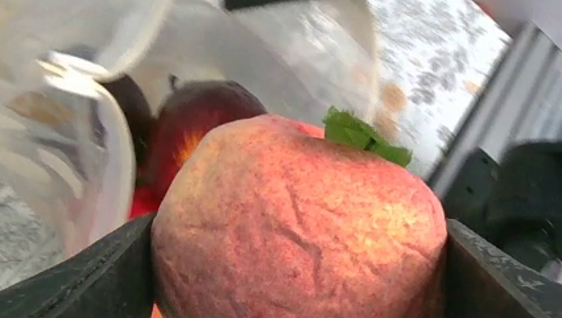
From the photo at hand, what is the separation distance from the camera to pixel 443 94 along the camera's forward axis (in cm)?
56.5

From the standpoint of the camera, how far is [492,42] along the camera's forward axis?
622mm

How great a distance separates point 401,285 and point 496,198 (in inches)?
12.25

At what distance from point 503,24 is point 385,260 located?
0.61 m

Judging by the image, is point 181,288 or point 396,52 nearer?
point 181,288

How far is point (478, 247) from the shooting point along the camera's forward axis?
0.12 m

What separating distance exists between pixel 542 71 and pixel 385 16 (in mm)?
204

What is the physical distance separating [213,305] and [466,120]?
0.50m

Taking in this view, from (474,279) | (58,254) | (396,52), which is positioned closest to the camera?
(474,279)

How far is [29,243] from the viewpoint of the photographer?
1.228 feet

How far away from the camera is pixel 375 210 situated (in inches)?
4.66

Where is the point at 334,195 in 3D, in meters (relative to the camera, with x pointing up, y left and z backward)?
(-0.008, -0.011, -0.119)

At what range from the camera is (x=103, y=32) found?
0.802 ft

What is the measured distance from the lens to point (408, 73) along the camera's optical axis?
0.56 meters

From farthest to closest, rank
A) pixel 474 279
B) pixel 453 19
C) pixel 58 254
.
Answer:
pixel 453 19 → pixel 58 254 → pixel 474 279

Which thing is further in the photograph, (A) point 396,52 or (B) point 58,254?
(A) point 396,52

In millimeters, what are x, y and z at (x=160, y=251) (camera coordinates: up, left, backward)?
(-21, 27, -128)

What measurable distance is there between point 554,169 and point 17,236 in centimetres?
36.1

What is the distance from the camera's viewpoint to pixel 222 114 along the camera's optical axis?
0.28 metres

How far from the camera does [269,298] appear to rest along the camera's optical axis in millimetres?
113

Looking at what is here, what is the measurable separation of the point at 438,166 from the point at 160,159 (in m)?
0.32

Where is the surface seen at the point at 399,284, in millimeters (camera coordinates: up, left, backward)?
(-26, -24, -116)
